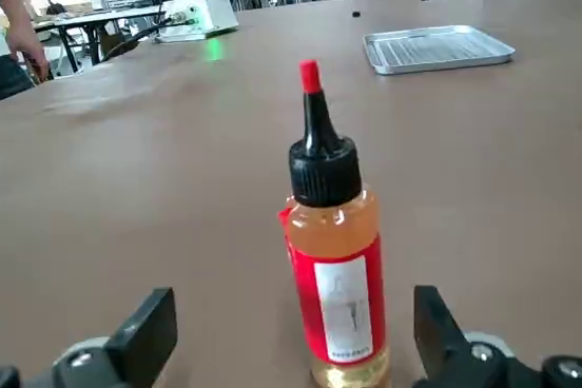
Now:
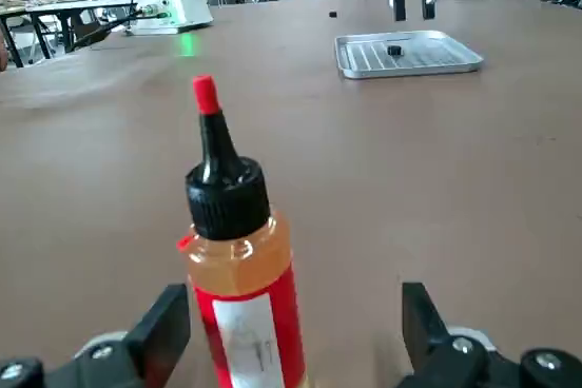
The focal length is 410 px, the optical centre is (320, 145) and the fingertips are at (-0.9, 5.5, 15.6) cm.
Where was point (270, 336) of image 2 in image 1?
[364, 296]
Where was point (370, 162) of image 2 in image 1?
[412, 152]
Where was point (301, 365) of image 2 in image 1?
[383, 329]
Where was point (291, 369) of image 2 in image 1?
[377, 331]
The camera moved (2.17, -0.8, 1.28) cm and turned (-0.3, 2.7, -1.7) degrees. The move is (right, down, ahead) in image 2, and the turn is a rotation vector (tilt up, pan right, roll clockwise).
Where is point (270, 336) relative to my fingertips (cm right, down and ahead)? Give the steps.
In image 1: (364, 296)
Lens distortion: small
Corrected for the turn = (364, 296) rotated by (0.3, -2.7, 1.7) degrees = (340, 294)
Shift in x = 340 − 270 = 70 px
Pixels from centre = 340 − 320 = 20 px
Depth = (focal length × move right − pixels from centre × move ahead) / shift = (410 × 2.17 − 20 × 1.28) / 70 = (889.7 − 25.6) / 70 = 864.1 / 70 = 12.3 cm
Right of the camera = (x − centre x) × depth / focal length = (270 − 320) × 12.3 / 410 = -1.5 cm
Down from the camera = (y − centre y) × depth / focal length = (336 − 145) × 12.3 / 410 = 5.7 cm
From the fingertips = (right, down, depth) − fingertips = (-1.5, 5.7, 12.3) − (-0.9, 5.5, 15.6) = (-0.6, 0.2, -3.3) cm
Between the fingers? maybe
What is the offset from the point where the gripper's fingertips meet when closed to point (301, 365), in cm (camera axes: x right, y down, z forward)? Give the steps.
In image 1: (383, 329)
Lens distortion: small
Corrected for the turn = (383, 329) rotated by (0.3, -2.7, 1.7) degrees = (358, 327)
Shift in x = 358 − 301 = 57 px
Pixels from centre = 358 − 320 = 38 px
Depth = (focal length × move right − pixels from centre × move ahead) / shift = (410 × 2.17 − 38 × 1.28) / 57 = (889.7 − 48.64) / 57 = 841.06 / 57 = 14.8 cm
Right of the camera = (x − centre x) × depth / focal length = (301 − 320) × 14.8 / 410 = -0.7 cm
Down from the camera = (y − centre y) × depth / focal length = (365 − 145) × 14.8 / 410 = 7.9 cm
From the fingertips = (right, down, depth) − fingertips = (-0.7, 7.9, 14.8) − (-0.9, 5.5, 15.6) = (0.2, 2.4, -0.8) cm
Between the fingers? no
